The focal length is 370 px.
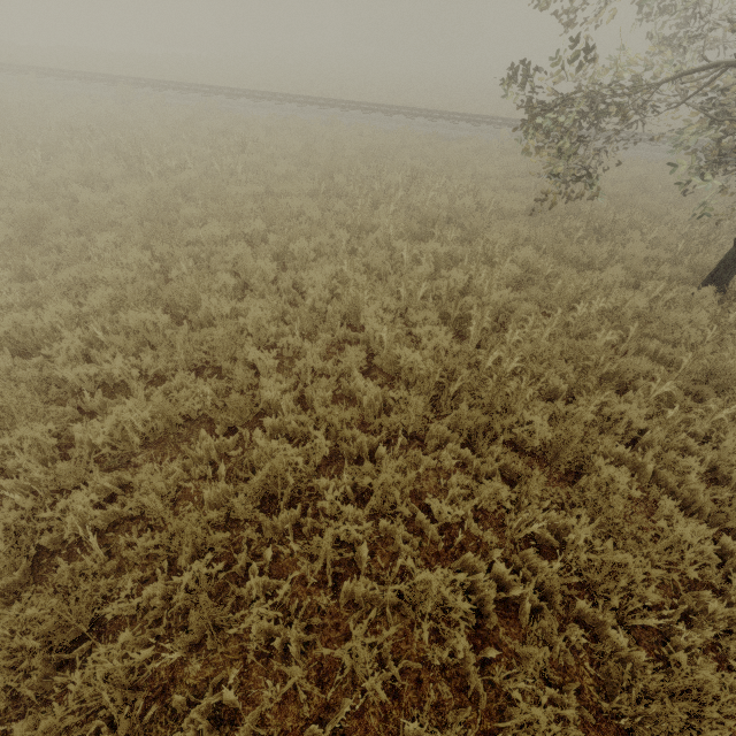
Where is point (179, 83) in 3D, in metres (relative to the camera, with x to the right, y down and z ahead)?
(-9.96, -15.08, 19.50)

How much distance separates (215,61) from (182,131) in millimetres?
27527

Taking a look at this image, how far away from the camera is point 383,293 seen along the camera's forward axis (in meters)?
6.55

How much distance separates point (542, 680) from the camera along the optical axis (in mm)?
3121

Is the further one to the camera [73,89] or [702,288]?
[73,89]

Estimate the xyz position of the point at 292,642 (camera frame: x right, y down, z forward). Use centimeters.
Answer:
(-59, 215, 289)

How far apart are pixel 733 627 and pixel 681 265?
25.8 feet

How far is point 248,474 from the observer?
13.1 ft

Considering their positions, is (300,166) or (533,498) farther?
(300,166)

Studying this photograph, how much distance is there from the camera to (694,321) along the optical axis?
6812 mm

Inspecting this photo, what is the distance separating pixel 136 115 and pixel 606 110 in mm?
17249

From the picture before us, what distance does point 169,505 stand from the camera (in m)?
3.89

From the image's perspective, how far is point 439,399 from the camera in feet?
17.2

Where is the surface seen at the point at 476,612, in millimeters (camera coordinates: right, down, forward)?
(1019, 2290, 3449)

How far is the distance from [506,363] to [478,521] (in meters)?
2.28

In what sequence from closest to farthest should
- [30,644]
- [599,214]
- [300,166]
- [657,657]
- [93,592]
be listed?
[30,644] → [93,592] → [657,657] → [599,214] → [300,166]

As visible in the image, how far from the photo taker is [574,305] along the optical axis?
6.95 meters

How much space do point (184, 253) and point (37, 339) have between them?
2908 mm

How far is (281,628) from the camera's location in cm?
319

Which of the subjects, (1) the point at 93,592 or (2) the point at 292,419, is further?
(2) the point at 292,419

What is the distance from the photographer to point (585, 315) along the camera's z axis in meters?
6.58

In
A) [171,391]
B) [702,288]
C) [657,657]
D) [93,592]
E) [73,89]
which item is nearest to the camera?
[93,592]
